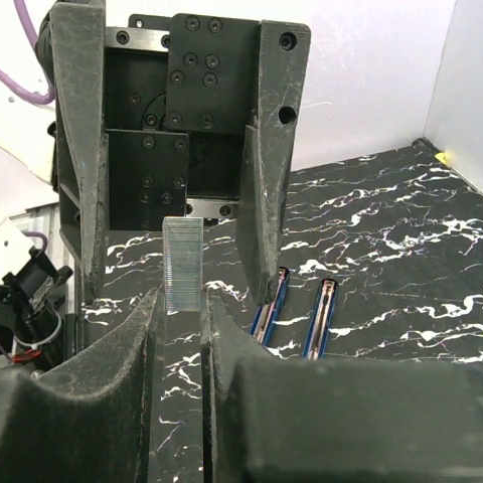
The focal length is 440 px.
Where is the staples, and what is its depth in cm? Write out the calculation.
Position in the image: (184, 264)
Edges: (183, 216), (183, 311)
Size in the image = 311 - 216 = 95 px
Physical size ≈ 3.2 cm
Distance = focal length · physical size / size in the image = 440 · 3.2 / 95 = 14.8 cm
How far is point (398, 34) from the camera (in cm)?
77.4
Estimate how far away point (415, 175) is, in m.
0.818
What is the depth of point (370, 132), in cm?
89.8
